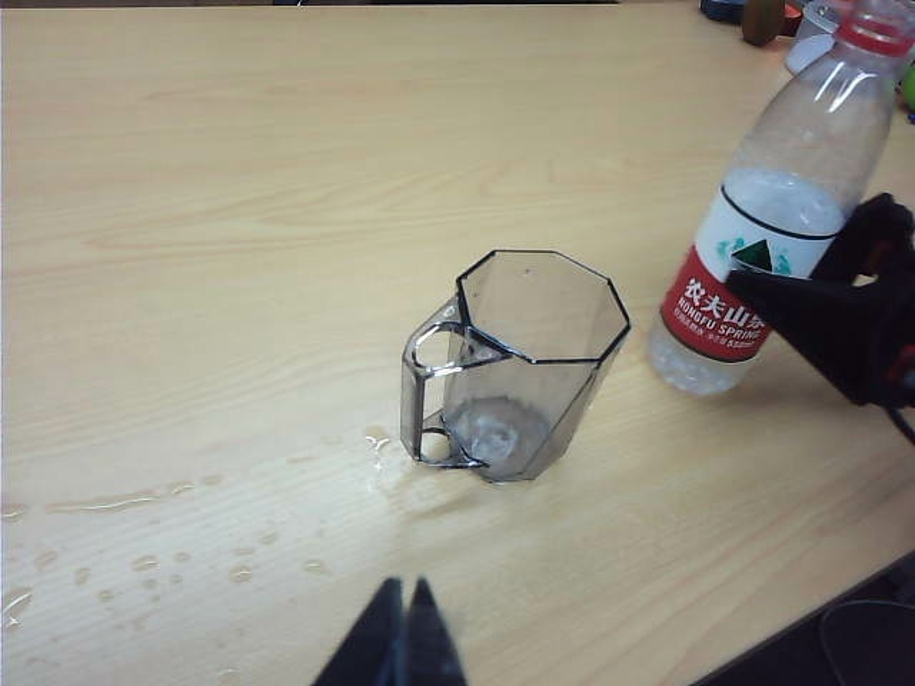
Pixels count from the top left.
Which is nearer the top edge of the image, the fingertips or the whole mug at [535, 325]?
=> The whole mug at [535, 325] is nearer the top of the image than the fingertips.
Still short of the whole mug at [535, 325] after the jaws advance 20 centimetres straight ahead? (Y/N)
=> Y
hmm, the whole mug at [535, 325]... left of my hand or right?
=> Going by the photo, right.
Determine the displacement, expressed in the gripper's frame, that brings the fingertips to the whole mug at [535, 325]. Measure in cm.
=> It's 4 centimetres right, 8 centimetres down and 25 centimetres forward in the gripper's frame.
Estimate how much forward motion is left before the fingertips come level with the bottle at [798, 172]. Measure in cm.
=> 26 centimetres.
